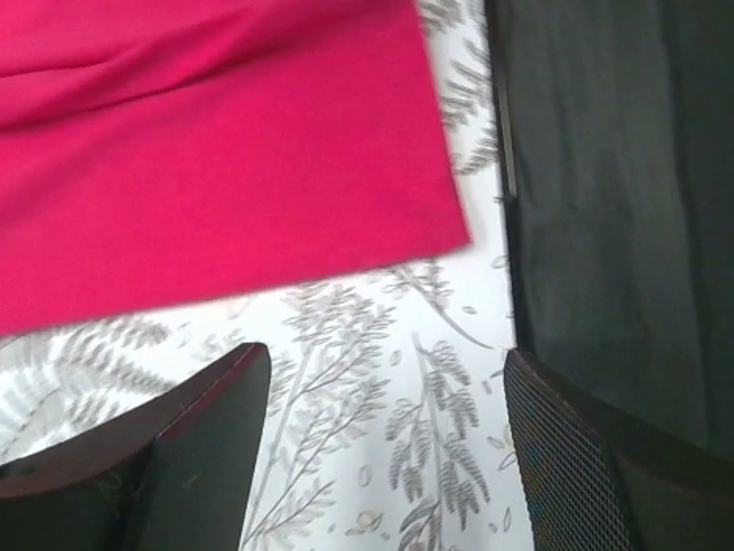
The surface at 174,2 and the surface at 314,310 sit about 133 millimetres from each other.
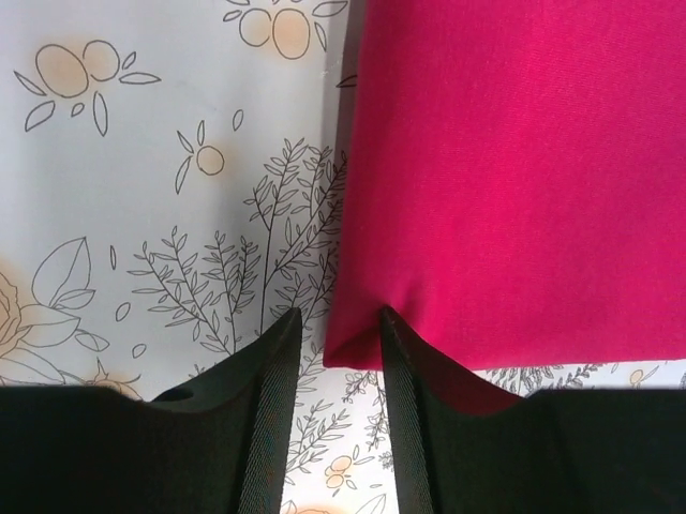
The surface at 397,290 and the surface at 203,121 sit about 80 millimetres from each other.
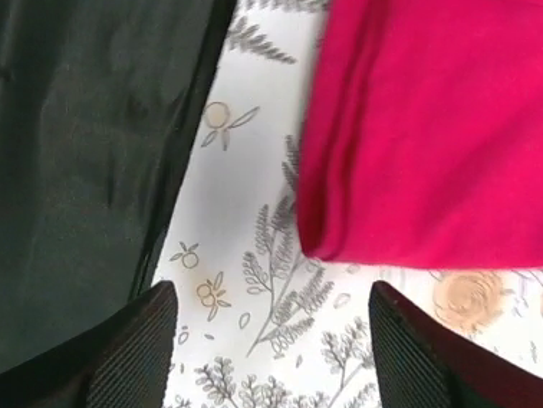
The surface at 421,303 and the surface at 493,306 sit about 29 millimetres from each other.
